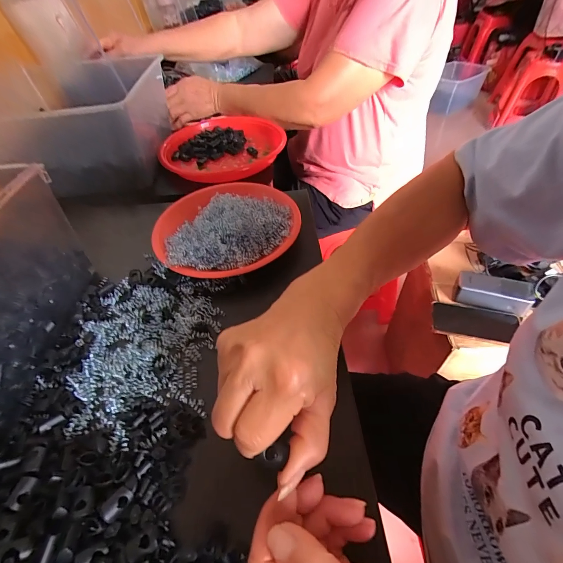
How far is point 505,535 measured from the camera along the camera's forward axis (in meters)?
0.210

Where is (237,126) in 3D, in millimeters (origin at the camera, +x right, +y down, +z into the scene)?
(-96, -342, 666)

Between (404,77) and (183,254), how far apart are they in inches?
21.79

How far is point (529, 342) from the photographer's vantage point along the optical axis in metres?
0.214

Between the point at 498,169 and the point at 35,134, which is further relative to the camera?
the point at 35,134

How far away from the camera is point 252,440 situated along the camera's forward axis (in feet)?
0.554

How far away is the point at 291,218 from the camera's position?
410 mm

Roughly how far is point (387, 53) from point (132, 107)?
1.735 feet

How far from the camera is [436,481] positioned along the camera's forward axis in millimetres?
302

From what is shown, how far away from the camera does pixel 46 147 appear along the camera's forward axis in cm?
45.8

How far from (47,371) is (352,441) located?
12.36 inches

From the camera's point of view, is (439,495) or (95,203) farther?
(95,203)

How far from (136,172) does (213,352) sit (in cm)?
39.2

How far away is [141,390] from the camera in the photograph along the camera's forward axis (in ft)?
0.929

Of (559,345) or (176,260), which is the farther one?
(176,260)

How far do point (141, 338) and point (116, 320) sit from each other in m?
0.045

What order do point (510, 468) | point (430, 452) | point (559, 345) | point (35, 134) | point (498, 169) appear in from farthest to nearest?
1. point (35, 134)
2. point (430, 452)
3. point (498, 169)
4. point (510, 468)
5. point (559, 345)

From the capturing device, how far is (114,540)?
21.1 cm

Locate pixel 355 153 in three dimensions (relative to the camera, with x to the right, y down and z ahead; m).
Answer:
(0.179, -0.311, 0.734)

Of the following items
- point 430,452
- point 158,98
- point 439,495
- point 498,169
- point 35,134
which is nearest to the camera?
point 498,169

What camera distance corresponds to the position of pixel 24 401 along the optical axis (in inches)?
11.02

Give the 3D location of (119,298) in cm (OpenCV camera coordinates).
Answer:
(-19.6, 2.0, 36.6)

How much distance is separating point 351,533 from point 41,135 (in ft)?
1.962
